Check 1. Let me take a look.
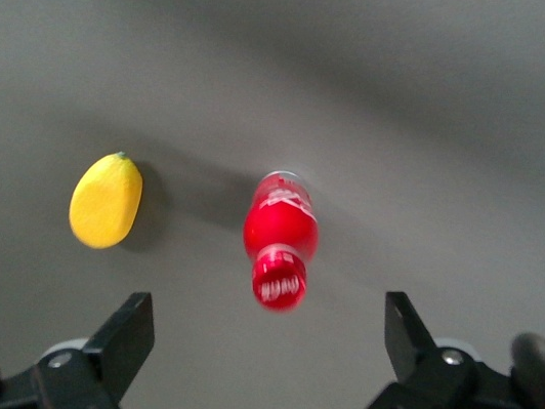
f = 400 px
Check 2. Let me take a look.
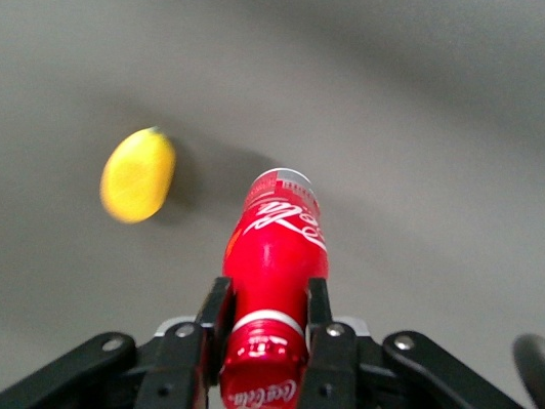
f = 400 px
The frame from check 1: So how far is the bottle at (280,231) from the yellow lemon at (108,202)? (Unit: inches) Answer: 6.5 inches
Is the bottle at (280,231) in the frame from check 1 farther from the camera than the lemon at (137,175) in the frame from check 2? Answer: Nope
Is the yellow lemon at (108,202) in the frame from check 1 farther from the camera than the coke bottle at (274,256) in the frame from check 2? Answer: Yep
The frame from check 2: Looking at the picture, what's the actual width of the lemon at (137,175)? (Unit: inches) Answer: 2.2 inches
